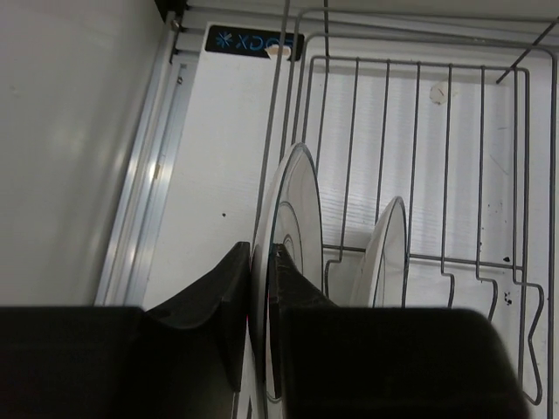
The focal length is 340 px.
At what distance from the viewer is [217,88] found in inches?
14.85

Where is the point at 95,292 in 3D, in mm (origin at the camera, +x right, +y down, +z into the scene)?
(-197, 89, 379)

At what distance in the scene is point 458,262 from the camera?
0.33 meters

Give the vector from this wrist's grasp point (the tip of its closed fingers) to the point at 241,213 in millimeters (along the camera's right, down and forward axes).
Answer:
(-27, -16, 205)

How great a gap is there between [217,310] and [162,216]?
0.31m

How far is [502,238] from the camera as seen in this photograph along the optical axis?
32.5cm

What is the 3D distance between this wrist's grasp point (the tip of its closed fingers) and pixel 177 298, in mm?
65

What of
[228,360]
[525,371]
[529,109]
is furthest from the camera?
[529,109]

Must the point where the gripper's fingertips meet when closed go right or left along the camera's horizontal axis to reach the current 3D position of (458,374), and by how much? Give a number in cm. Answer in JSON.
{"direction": "right", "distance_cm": 2.2}

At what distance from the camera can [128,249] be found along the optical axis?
37.3 centimetres

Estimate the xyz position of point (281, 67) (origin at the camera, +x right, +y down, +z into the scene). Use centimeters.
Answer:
(1.0, -15.9, 37.3)

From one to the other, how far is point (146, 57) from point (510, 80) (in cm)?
40.3

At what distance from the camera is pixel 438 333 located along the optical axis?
32 mm

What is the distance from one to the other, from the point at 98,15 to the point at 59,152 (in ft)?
0.43

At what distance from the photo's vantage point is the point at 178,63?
1.322 ft

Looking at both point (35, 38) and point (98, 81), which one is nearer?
point (35, 38)

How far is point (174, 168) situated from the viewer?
1.215 ft

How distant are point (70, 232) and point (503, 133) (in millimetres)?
444

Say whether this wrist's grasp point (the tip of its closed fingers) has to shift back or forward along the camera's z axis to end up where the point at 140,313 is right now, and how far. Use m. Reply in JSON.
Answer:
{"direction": "back", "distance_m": 0.109}

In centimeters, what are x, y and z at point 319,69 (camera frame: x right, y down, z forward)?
(5.0, -15.5, 36.8)

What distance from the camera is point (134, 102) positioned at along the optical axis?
0.40 metres

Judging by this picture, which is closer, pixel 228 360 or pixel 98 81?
pixel 228 360

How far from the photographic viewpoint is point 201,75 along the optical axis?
382 mm

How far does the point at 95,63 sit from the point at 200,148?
0.413ft

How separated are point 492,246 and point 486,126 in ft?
0.40

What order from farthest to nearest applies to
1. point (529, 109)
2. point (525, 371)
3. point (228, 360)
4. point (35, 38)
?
point (529, 109)
point (525, 371)
point (35, 38)
point (228, 360)
